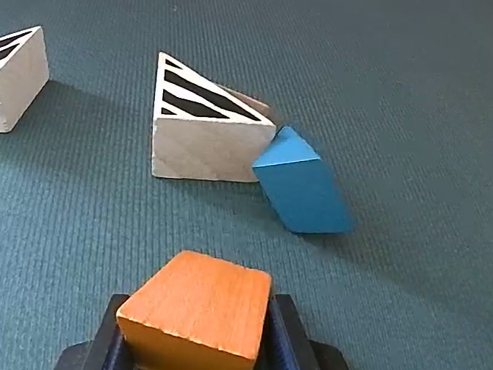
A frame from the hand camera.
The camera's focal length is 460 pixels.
Q1. If the blue block at [298, 185] were stacked directly on top of the orange block at [192, 327], which way would the blue block at [298, 185] have to shift sideways in the image: right or left?
A1. left

Q2. If the camera's view of one object were obstructed by the other after lining them up, which would be getting obstructed, the orange block at [192, 327] or the blue block at [298, 185]?
A2. the blue block

Q3. With x increasing to the right across the image, is the x-coordinate of the orange block at [192, 327] less than that of the blue block at [298, 185]?
A3. yes

Q4. If the camera moved only as far as the orange block at [192, 327] is away, would it still fall short of the blue block at [298, 185]?
A4. yes

